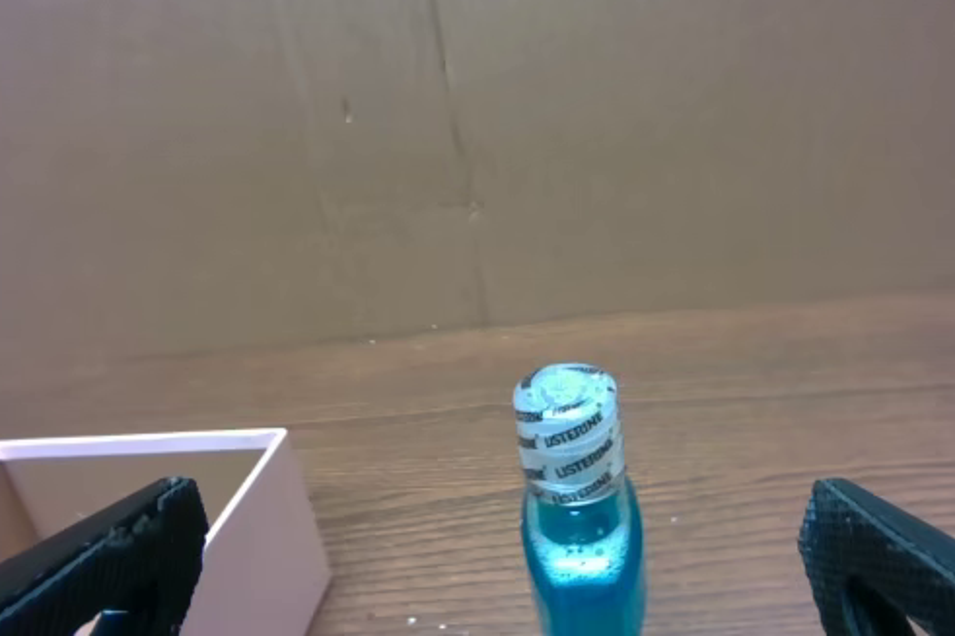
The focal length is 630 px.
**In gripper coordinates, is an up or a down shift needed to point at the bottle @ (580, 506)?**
down

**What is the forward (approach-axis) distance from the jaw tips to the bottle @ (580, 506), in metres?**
0.067

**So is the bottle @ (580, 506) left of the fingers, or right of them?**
right

